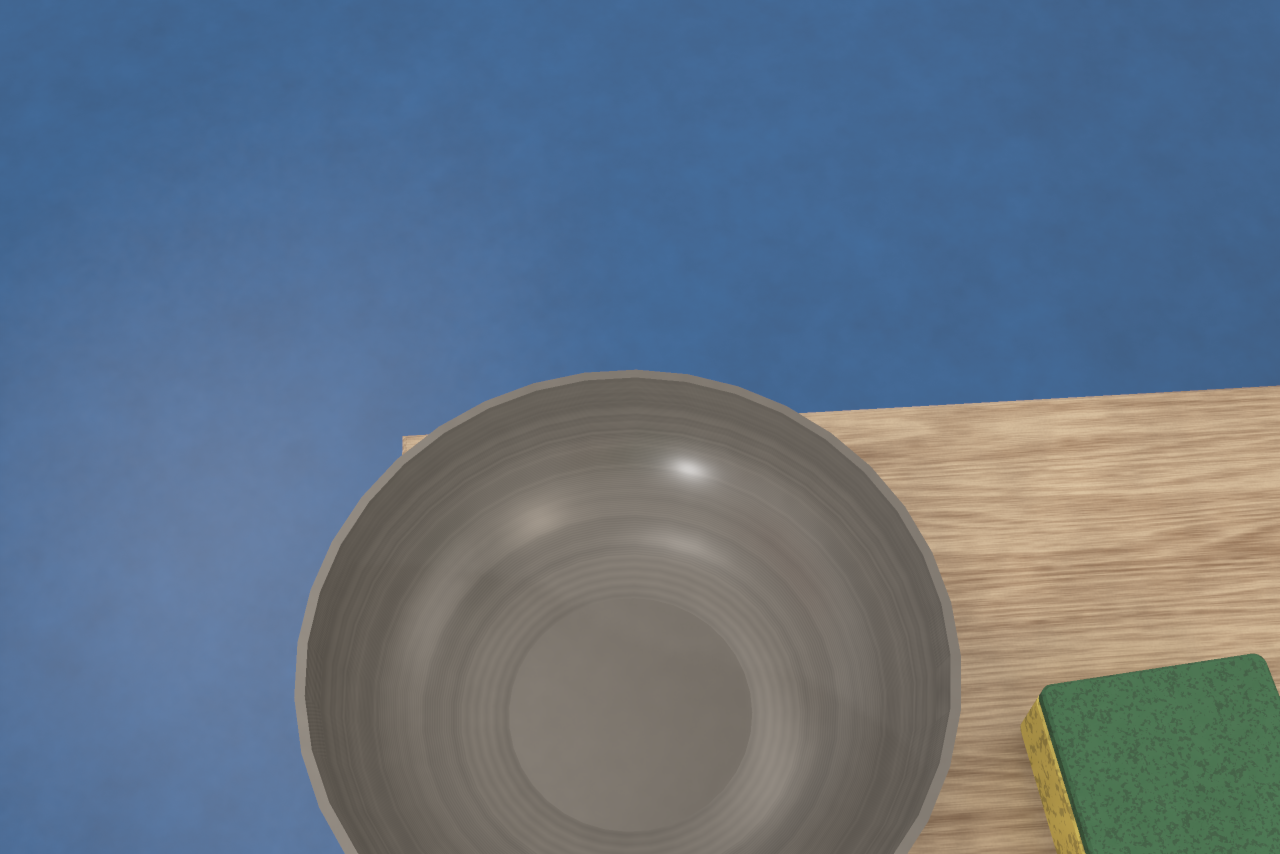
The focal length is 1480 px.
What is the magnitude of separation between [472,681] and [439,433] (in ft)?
0.27

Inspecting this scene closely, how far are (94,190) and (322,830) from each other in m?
0.74

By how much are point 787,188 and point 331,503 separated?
567 millimetres

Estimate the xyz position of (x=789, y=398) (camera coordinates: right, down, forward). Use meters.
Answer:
(0.142, -0.027, 1.402)

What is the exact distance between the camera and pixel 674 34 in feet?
5.39

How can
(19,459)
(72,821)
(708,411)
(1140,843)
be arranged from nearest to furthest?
(1140,843) → (708,411) → (72,821) → (19,459)

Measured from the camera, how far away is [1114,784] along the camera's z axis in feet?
1.42

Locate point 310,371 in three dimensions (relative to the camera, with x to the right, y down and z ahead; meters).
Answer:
(-0.317, -0.053, 1.423)

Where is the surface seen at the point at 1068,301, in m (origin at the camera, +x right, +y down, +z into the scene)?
(0.422, -0.123, 1.455)

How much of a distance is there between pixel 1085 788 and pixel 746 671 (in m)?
0.11

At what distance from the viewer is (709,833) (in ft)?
1.50

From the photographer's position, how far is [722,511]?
49.8 cm

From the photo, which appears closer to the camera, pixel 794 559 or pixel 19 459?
pixel 794 559

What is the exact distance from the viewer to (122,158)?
1561mm

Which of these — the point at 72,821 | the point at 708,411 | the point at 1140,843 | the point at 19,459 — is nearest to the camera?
the point at 1140,843

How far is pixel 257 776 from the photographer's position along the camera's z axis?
4.008 ft

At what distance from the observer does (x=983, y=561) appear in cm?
50.9

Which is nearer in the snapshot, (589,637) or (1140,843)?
(1140,843)

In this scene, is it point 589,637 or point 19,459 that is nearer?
point 589,637

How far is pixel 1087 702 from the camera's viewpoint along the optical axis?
44.6 centimetres

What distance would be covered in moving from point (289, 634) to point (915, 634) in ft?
3.04

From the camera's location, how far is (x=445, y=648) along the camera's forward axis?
1.579ft
